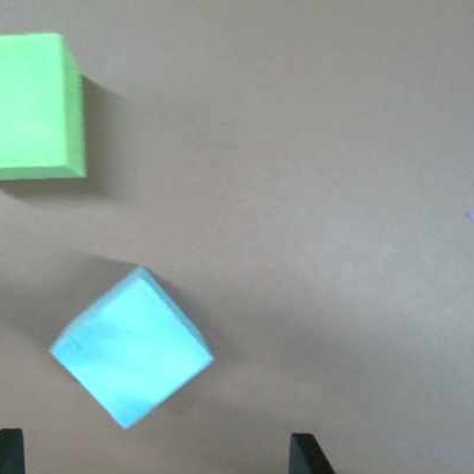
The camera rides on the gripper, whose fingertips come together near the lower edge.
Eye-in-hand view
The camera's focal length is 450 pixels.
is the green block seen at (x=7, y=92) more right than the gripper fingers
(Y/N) N
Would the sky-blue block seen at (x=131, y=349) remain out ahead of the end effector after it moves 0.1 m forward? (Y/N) N
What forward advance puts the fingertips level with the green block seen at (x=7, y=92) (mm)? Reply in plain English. Depth-wise, along the approach, the green block seen at (x=7, y=92) lies in front of the fingers by 58 mm.
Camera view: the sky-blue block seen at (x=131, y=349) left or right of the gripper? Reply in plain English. Measured against the claw, the sky-blue block seen at (x=131, y=349) lies left.
